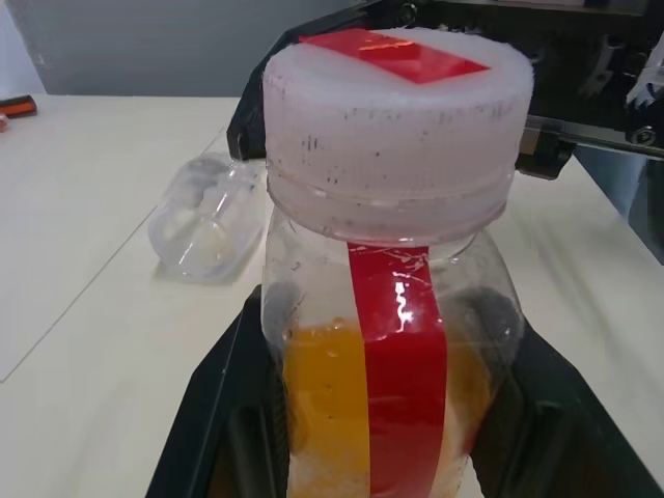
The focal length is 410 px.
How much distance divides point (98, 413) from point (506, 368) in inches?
8.08

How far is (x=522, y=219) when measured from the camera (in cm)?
32.4

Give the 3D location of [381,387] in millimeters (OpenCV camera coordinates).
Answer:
(7, 20, 58)

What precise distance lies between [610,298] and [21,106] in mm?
740

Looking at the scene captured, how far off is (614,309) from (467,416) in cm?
23.8

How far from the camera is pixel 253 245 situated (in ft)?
0.993

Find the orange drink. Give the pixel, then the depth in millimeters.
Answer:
(321, 406), 62 millimeters

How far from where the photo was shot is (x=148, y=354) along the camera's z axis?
0.226 metres

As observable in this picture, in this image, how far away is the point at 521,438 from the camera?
0.060 metres

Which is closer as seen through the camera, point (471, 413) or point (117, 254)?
point (471, 413)

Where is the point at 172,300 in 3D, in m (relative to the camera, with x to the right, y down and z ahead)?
(-0.104, 0.032, 0.260)

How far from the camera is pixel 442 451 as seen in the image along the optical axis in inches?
2.52

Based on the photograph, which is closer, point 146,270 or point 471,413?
point 471,413

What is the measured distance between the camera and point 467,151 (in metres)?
0.055

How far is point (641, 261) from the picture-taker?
0.281m

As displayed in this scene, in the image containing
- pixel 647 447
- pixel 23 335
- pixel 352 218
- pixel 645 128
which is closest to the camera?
pixel 352 218

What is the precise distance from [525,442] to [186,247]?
27.1 cm

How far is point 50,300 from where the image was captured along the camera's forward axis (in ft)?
0.866
